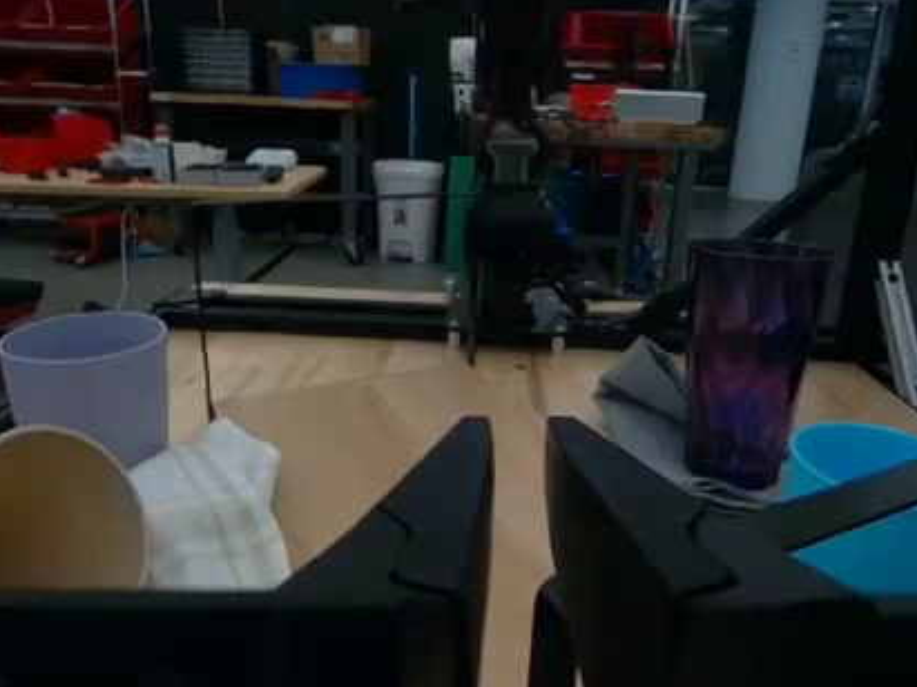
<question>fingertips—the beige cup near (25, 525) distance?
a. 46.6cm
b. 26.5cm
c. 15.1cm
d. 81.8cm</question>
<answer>b</answer>
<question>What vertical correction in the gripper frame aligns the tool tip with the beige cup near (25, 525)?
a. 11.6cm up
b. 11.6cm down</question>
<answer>b</answer>
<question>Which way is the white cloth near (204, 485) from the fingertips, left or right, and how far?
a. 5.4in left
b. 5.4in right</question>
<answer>a</answer>
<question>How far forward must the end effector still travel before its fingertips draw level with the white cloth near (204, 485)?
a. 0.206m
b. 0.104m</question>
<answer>a</answer>
